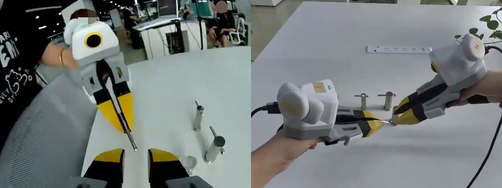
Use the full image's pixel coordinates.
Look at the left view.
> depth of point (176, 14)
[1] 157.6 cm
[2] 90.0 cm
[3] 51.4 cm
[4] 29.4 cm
3
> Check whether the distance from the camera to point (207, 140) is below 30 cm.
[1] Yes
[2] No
1
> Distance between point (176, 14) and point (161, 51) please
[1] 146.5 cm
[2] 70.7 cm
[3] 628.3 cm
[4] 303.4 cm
1
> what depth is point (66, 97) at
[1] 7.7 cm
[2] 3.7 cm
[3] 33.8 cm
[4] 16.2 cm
3
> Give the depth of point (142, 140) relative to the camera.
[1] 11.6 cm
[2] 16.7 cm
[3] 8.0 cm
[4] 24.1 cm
4
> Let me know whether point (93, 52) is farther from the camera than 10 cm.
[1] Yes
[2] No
1
